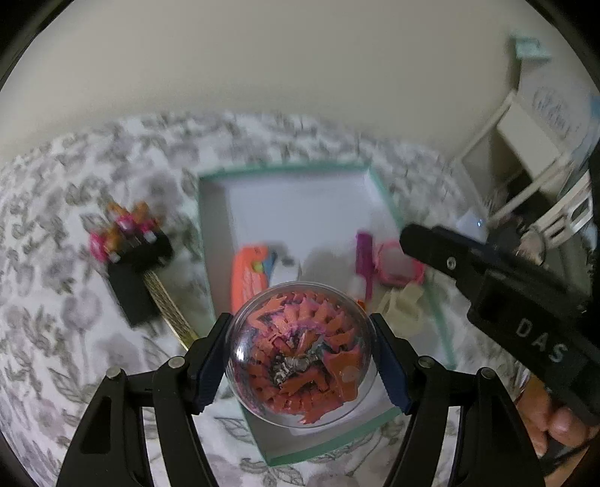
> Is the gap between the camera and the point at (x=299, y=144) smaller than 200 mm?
no
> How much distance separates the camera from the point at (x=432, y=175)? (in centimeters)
Roughly 38.7 cm.
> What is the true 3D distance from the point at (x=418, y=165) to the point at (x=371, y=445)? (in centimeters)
Around 46.7 cm, point to point.
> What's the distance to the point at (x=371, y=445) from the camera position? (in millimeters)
176 mm, roughly.
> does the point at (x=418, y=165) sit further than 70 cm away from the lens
no
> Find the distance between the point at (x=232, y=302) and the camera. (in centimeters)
That's 19.2 cm.
